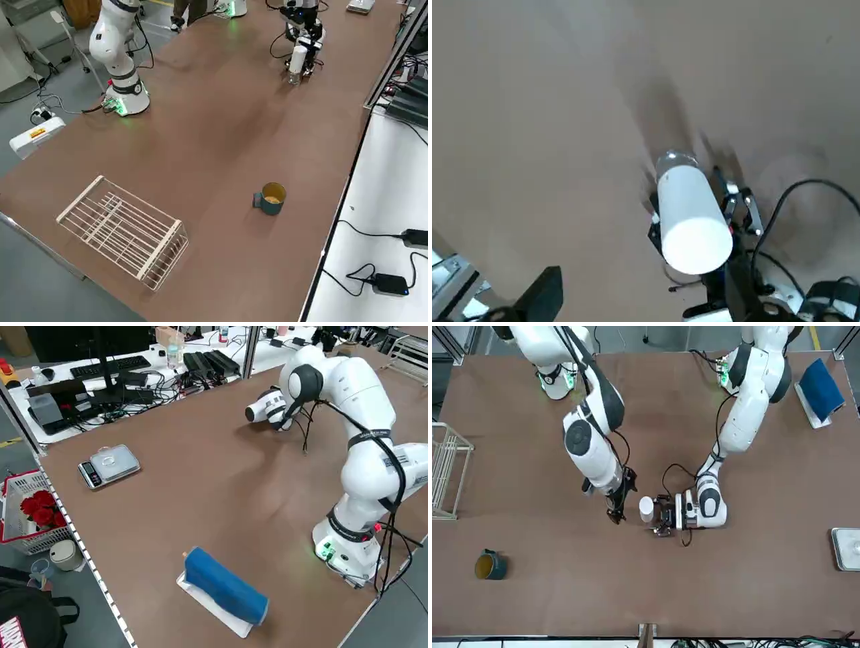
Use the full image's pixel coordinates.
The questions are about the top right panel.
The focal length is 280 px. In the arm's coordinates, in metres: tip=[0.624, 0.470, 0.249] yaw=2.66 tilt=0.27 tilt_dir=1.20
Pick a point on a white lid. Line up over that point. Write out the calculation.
White lid: pixel (692, 222)
Where the gripper would land: (649, 143)
Gap right in the image ≈ 0.036 m
Gap up in the image ≈ -0.014 m
Image right, in the arm's axes = (cos(yaw), sin(yaw)) = (cos(2.66), sin(2.66)) = (-0.886, 0.463)
Image up, in the arm's axes = (-sin(yaw), cos(yaw)) = (-0.463, -0.886)
Move = gap right · image right + gap up · image up = 0.036 · (-0.886, 0.463) + (-0.014) · (-0.463, -0.886) = (-0.025, 0.029) m
Goal = tip + move = (0.624, 0.470) + (-0.025, 0.029) = (0.599, 0.499) m
Length of the move = √((-0.025)² + 0.029²) = 0.038 m
Lined up before the move (within 0.02 m)? 0.038 ≥ 0.02, so no
